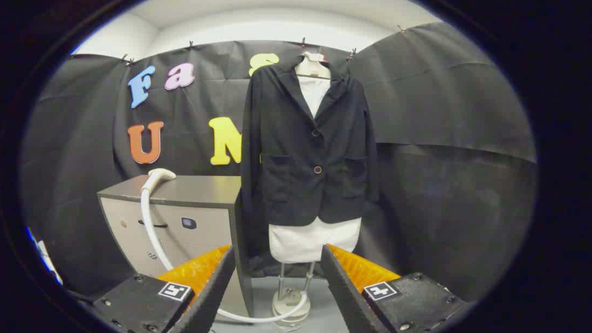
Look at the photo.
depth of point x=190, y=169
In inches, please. 34.2 in
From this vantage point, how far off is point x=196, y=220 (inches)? 15.2 in
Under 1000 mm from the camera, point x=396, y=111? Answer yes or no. yes
